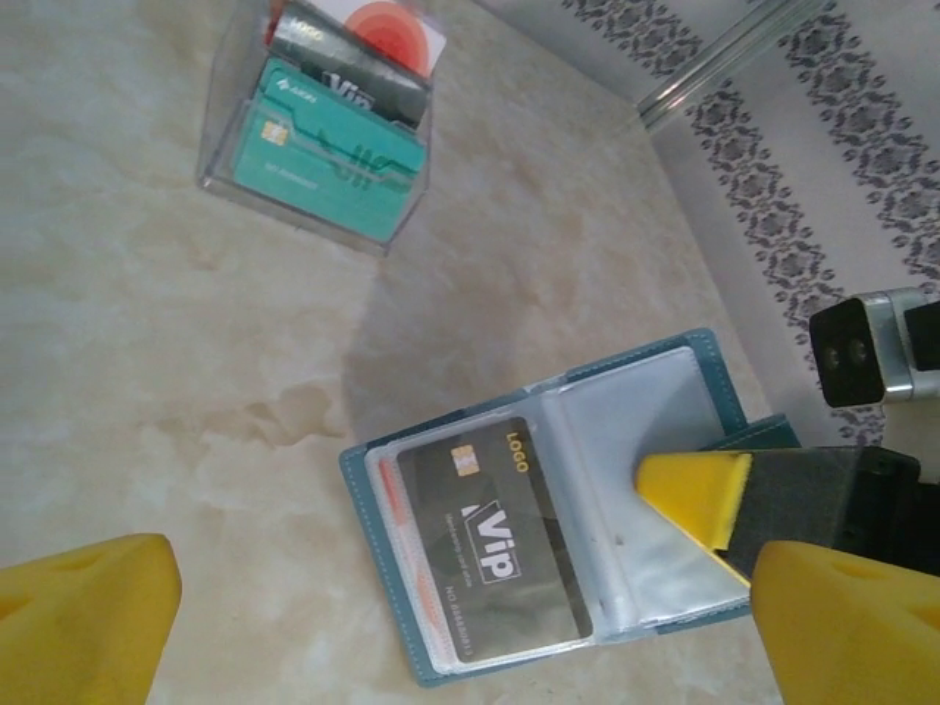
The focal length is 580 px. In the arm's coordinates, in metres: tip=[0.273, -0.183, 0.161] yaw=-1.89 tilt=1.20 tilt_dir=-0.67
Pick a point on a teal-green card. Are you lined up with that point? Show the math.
Teal-green card: pixel (331, 147)
Going straight down, the gripper lands at: (159, 657)
Offset right in the picture ≈ 0.002 m
Offset up in the picture ≈ 0.224 m
Picture right, in the arm's axes = (cos(yaw), sin(yaw)) = (cos(-1.89), sin(-1.89)) = (-0.314, -0.949)
Picture up, in the arm's axes = (-sin(yaw), cos(yaw)) = (0.949, -0.314)
Move = offset right × picture right + offset up × picture up = 0.002 × (-0.314, -0.949) + 0.224 × (0.949, -0.314) = (0.212, -0.072) m
New position = tip + move = (0.273, -0.183) + (0.212, -0.072) = (0.485, -0.255) m
Length of the move = √(0.212² + (-0.072)²) = 0.224 m
Lined up (within 0.02 m)? 0.224 ≥ 0.02, so no
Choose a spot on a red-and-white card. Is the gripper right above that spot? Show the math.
Red-and-white card: pixel (389, 30)
Going straight down, the gripper lands at: (159, 657)
Offset right in the picture ≈ 0.006 m
Offset up in the picture ≈ 0.295 m
Picture right, in the arm's axes = (cos(yaw), sin(yaw)) = (cos(-1.89), sin(-1.89)) = (-0.314, -0.949)
Picture up, in the arm's axes = (-sin(yaw), cos(yaw)) = (0.949, -0.314)
Move = offset right × picture right + offset up × picture up = 0.006 × (-0.314, -0.949) + 0.295 × (0.949, -0.314) = (0.278, -0.098) m
New position = tip + move = (0.273, -0.183) + (0.278, -0.098) = (0.551, -0.281) m
Length of the move = √(0.278² + (-0.098)²) = 0.295 m
Lined up (within 0.02 m)? 0.295 ≥ 0.02, so no
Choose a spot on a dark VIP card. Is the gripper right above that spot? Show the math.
Dark VIP card: pixel (492, 545)
Going straight down, the gripper lands at: (159, 657)
Offset right in the picture ≈ 0.090 m
Offset up in the picture ≈ 0.042 m
Picture right, in the arm's axes = (cos(yaw), sin(yaw)) = (cos(-1.89), sin(-1.89)) = (-0.314, -0.949)
Picture up, in the arm's axes = (-sin(yaw), cos(yaw)) = (0.949, -0.314)
Move = offset right × picture right + offset up × picture up = 0.090 × (-0.314, -0.949) + 0.042 × (0.949, -0.314) = (0.012, -0.099) m
New position = tip + move = (0.273, -0.183) + (0.012, -0.099) = (0.285, -0.282) m
Length of the move = √(0.012² + (-0.099)²) = 0.100 m
Lined up (within 0.02 m)? 0.100 ≥ 0.02, so no
